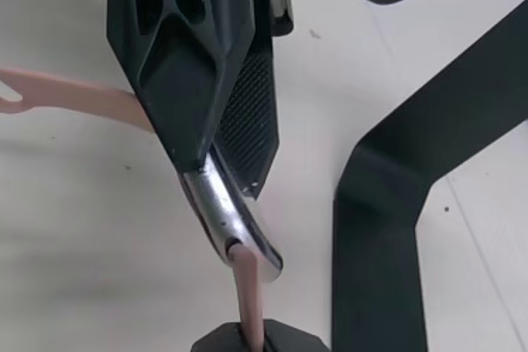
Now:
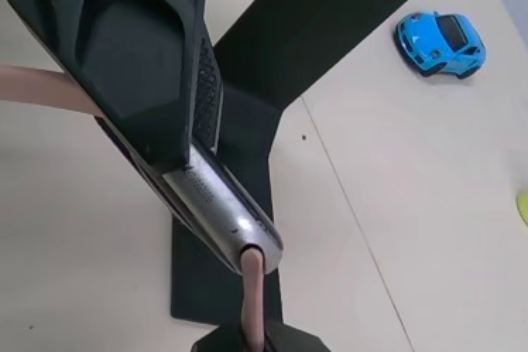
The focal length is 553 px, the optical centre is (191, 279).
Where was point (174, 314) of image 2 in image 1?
out of view
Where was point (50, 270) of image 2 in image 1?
[229, 315]
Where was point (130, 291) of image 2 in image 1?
hidden
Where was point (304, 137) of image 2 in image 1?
[446, 209]
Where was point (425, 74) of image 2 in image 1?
out of view
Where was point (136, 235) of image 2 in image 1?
[300, 290]
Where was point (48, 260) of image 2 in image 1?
[228, 306]
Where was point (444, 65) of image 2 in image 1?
out of view
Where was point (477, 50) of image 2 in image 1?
out of view
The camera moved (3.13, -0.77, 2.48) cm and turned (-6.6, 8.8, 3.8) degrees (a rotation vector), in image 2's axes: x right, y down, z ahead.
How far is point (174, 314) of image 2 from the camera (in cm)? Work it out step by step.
In image 1: out of view, so can't triangulate
Depth by eye ~ 21.2 cm
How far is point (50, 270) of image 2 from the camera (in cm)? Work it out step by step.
In image 1: (229, 315)
Lens distortion: small
Without the rotation = (229, 315) rotated by (6.6, -8.8, -3.8) degrees = (144, 251)
Shift in x = 144 - 50 = 94 px
Pixels from centre = 144 - 191 = -47 px
Depth = (focal length * move right - pixels from centre * move ahead) / shift = (553 * 3.13 - (-47) * 2.48) / 94 = (1730.89 - (-116.56)) / 94 = 1847.45 / 94 = 19.7 cm
